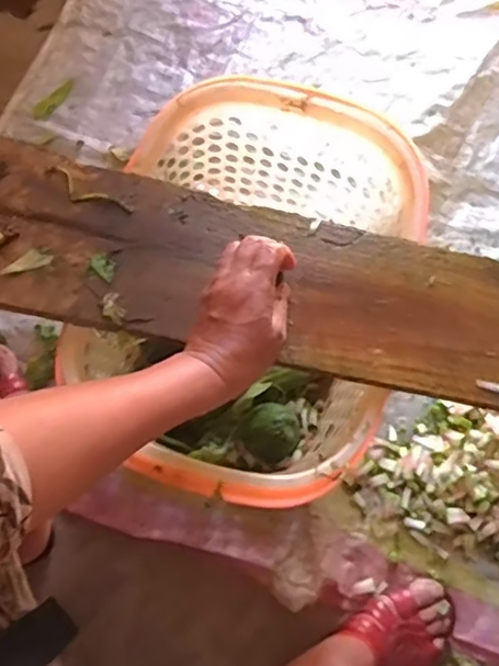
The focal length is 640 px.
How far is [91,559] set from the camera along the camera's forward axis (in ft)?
2.400

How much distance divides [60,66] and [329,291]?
0.599 meters

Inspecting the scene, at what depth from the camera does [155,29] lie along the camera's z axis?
3.084ft

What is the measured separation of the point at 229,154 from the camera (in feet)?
2.433

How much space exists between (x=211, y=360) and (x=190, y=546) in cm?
30.4

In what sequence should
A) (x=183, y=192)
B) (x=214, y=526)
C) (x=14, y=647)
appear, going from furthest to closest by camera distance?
(x=214, y=526) → (x=183, y=192) → (x=14, y=647)

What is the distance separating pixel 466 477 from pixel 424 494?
2.00 inches

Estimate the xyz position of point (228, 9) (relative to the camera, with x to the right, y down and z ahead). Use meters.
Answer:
(-0.032, -0.503, 0.952)

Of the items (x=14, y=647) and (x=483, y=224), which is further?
(x=483, y=224)

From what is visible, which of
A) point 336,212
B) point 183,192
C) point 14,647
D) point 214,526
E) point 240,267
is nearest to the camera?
point 14,647

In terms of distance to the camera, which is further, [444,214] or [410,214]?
[444,214]

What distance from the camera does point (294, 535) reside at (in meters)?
0.725

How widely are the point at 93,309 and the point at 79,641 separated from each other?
0.386m

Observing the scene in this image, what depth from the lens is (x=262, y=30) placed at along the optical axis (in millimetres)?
949

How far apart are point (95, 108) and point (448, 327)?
601 millimetres

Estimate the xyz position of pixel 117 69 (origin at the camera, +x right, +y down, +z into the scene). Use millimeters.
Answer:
(-194, -391, 916)

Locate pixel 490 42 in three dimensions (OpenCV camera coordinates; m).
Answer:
(0.350, -0.422, 0.896)

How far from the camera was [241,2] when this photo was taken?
96.2cm

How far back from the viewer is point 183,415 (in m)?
0.470

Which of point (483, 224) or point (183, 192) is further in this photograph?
point (483, 224)

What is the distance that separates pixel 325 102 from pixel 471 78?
1.208ft

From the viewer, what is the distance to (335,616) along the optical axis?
72.7 cm

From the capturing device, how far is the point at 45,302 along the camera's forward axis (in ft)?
1.824
